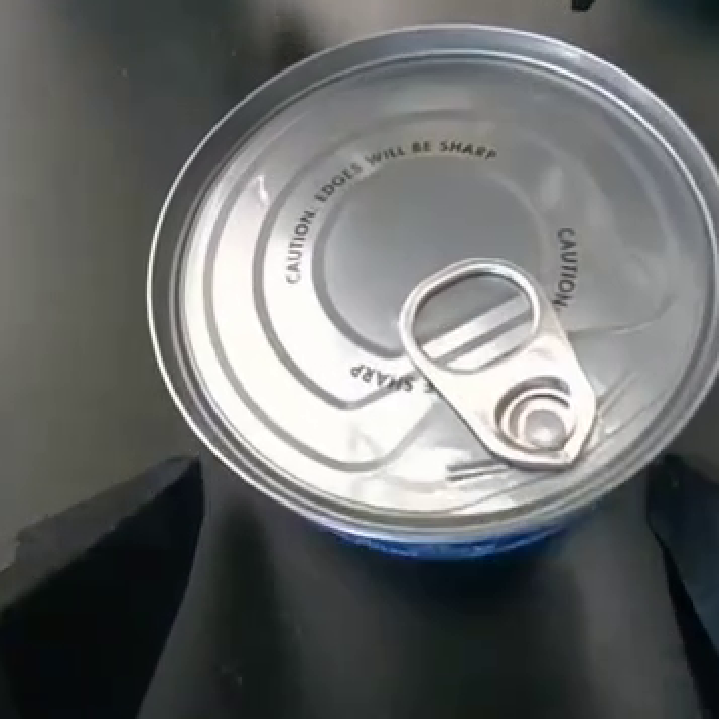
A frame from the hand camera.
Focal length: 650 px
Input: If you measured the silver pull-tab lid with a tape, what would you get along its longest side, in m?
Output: 0.034
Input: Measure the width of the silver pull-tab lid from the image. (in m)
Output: 0.021
